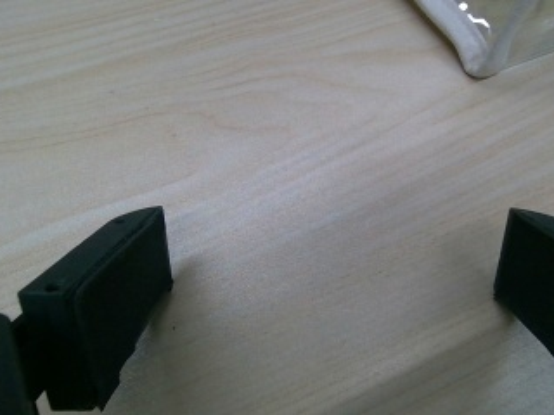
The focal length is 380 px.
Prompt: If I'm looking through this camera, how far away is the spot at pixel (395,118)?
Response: 12.5 centimeters

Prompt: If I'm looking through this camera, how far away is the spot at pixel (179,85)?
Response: 13.7 centimeters

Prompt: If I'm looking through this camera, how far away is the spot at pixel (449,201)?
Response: 11.0 centimeters

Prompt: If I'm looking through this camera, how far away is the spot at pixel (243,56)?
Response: 14.2 centimeters

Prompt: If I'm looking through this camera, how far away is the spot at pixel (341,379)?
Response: 9.1 centimeters

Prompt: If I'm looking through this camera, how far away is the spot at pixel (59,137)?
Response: 12.9 centimeters

